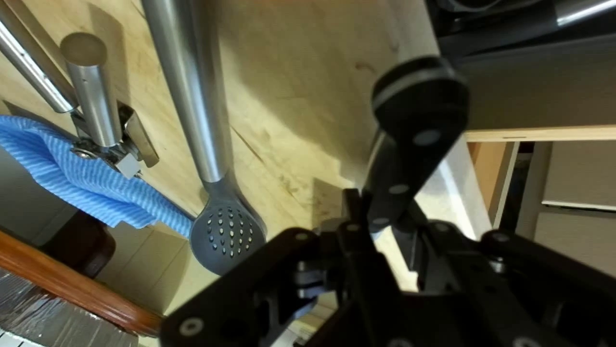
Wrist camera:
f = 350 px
[request] The point at x=388, y=34 vs the point at x=529, y=233, which is nearer the lens?
[reply] The point at x=388, y=34.
[request] Please tell me the depth of the point at x=95, y=119 as seen from the camera. Answer in millimeters.
[reply] About 207 mm.
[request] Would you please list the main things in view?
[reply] Slotted spoon, can opener, blue cloth, black riveted handle, black gripper
[request] which one is more distant the point at x=499, y=315 or the point at x=251, y=159
[reply] The point at x=251, y=159.
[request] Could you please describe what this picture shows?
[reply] A black gripper is at a black riveted handle above a light wooden surface, with a grey slotted spoon, a metal can opener and a blue cloth nearby.
[request] Tell me the distance from the viewpoint to the riveted handle seen at x=418, y=125. Answer in millimeters.
[reply] About 93 mm.
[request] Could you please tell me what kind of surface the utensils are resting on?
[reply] A light wooden surface
